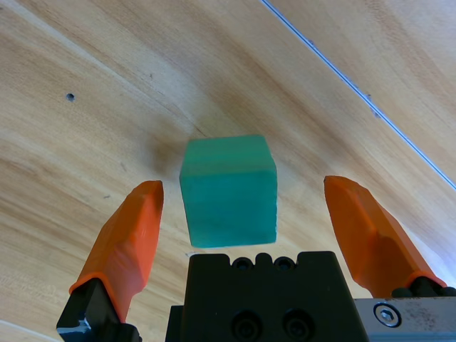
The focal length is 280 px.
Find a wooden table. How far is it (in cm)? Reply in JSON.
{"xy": [107, 85], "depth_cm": 13.5}
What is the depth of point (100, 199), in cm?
16.5
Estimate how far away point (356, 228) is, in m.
0.113
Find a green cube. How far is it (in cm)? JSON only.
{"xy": [230, 190], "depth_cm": 11.7}
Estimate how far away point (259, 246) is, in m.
0.185
